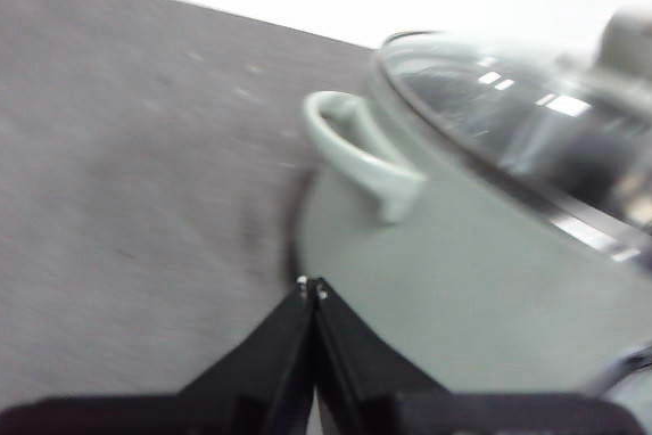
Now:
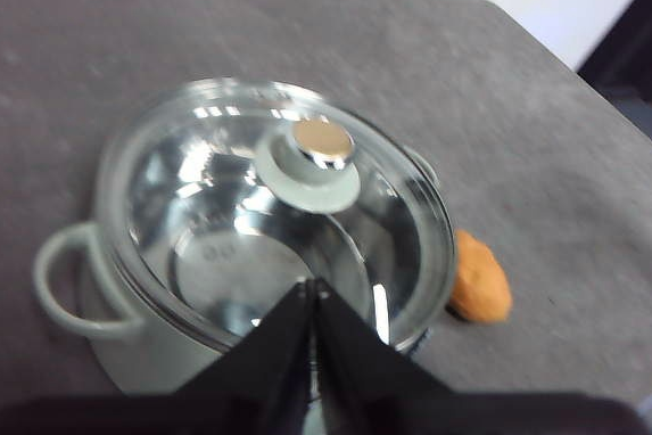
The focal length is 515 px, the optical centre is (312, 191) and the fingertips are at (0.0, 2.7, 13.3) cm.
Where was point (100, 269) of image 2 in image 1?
[370, 130]
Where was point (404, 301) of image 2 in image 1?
out of view
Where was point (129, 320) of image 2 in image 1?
[406, 173]
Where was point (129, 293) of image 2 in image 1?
[412, 141]
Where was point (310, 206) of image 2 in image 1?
[643, 92]
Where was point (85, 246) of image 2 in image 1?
[352, 114]
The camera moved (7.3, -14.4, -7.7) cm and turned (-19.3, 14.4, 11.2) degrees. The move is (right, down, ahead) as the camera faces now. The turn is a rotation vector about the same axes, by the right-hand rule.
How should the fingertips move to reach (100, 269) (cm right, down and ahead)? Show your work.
In image 1: (370, 130)
Lens distortion: small
Corrected for the turn = (370, 130) rotated by (19.3, -14.4, -11.2) degrees = (206, -60)
Disparity in y = -60 - 269 = -329 px
Pixels from centre = -60 - 191 = -251 px
Depth = (focal length * move down - pixels from centre * move ahead) / disparity = (515 * (-14.4) - (-251) * (-7.7)) / (-329) = (-7416 - 1932.7) / (-329) = -9348.7 / (-329) = 28.4 cm
Right of the camera = (x - centre x) * depth / focal length = (100 - 312) * 28.4 / 515 = -11.7 cm
Down from the camera = (y - centre y) * depth / focal length = (269 - 191) * 28.4 / 515 = 4.3 cm
From the fingertips = (right, down, depth) - fingertips = (-11.7, 4.3, 28.4) - (0.0, 2.7, 13.3) = (-11.7, 1.6, 15.1) cm
Between the fingers? no
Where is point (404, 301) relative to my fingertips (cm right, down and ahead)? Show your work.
In image 1: out of view, so can't triangulate
Estimated depth ≈ 34.3 cm
Right of the camera = (x - centre x) * depth / focal length = (404 - 312) * 34.3 / 515 = 6.1 cm
Down from the camera = (y - centre y) * depth / focal length = (301 - 191) * 34.3 / 515 = 7.3 cm
From the fingertips = (right, down, depth) - fingertips = (6.1, 7.3, 34.3) - (0.0, 2.7, 13.3) = (6.1, 4.6, 21.0) cm
Between the fingers? no
